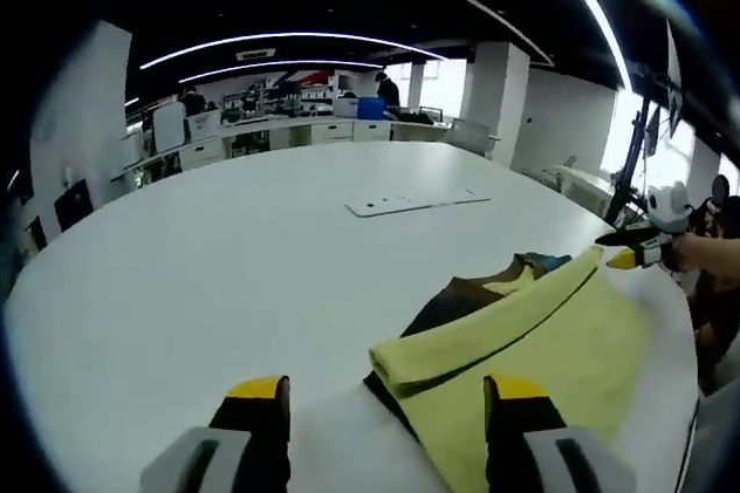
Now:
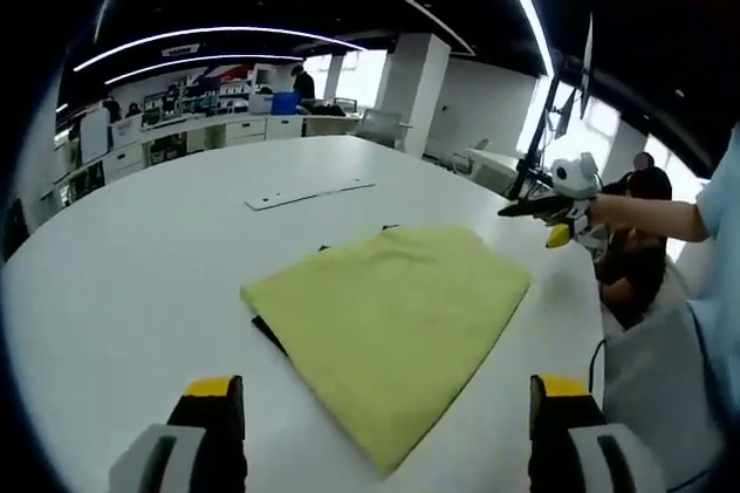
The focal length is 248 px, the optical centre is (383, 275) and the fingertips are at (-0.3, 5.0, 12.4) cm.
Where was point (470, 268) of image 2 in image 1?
[604, 313]
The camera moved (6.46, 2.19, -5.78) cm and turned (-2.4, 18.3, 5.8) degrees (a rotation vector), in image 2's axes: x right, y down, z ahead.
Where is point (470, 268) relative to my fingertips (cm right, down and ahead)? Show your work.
Match in image 1: (604, 313)
Lens distortion: too large to triangulate
Depth by eye ≈ 33.7 cm
Right of the camera ≈ 12.3 cm
Down from the camera ≈ -0.9 cm
Offset = (right, down, depth) - fingertips = (12.3, -0.9, 33.7) - (-0.3, 5.0, 12.4) = (12.6, -5.9, 21.3) cm
Between the fingers? no
